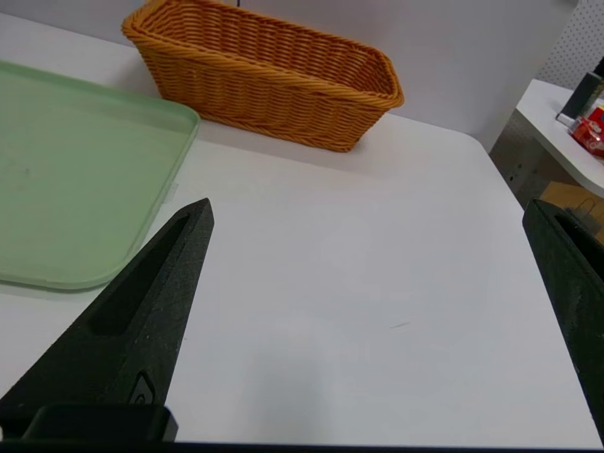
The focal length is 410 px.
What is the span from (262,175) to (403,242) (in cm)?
15.4

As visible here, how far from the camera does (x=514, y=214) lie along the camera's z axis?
0.470 meters

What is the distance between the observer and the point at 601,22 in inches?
43.17

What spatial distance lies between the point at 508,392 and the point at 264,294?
187 mm

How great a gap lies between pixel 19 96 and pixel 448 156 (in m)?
0.497

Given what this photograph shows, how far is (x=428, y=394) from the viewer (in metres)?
0.263

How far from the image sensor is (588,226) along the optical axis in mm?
1433

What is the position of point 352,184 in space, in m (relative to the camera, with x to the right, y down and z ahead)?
(0.055, -0.046, 0.439)

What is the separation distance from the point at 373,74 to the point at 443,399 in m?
0.419

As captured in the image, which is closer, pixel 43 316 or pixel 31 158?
pixel 43 316

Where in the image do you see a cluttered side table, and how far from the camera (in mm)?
(559, 129), 781 mm

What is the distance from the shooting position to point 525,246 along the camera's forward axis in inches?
16.76

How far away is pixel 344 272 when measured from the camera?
33.4cm

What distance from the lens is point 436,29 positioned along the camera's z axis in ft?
1.791

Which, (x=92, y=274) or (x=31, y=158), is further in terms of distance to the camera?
(x=31, y=158)

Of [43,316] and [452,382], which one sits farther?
[452,382]

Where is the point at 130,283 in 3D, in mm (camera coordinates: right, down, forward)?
(-35, 12, 87)

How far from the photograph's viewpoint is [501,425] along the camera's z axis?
0.257 m
